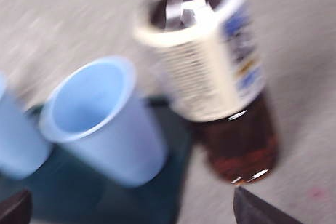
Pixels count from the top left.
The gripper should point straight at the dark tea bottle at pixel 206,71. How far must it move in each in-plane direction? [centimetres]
I'd say 4 cm to the right and 3 cm up.

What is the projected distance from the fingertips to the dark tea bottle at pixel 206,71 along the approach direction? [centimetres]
Around 7 cm forward.

